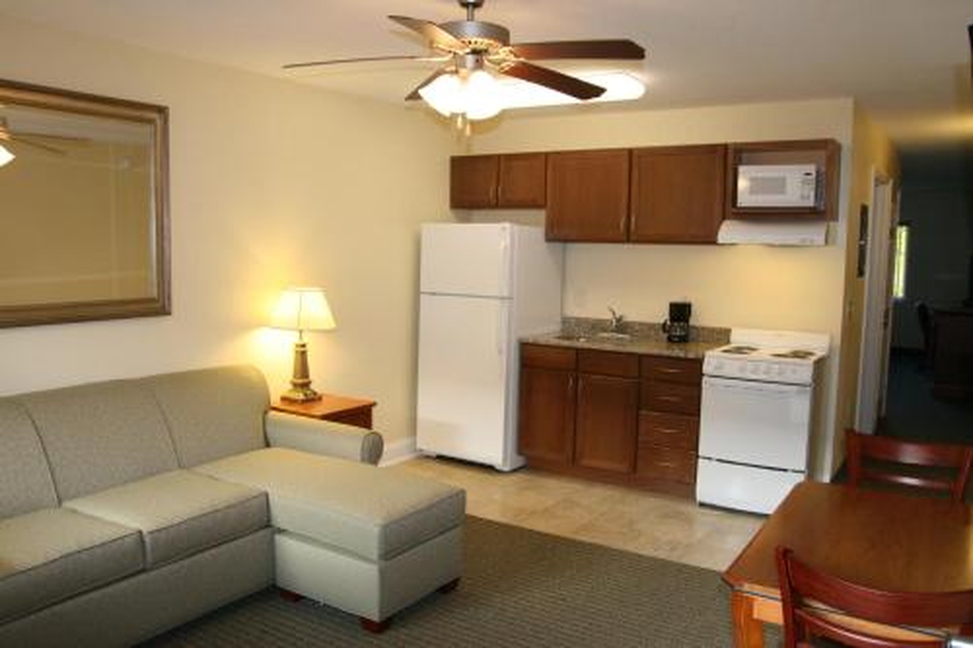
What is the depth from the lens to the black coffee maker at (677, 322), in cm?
532.4
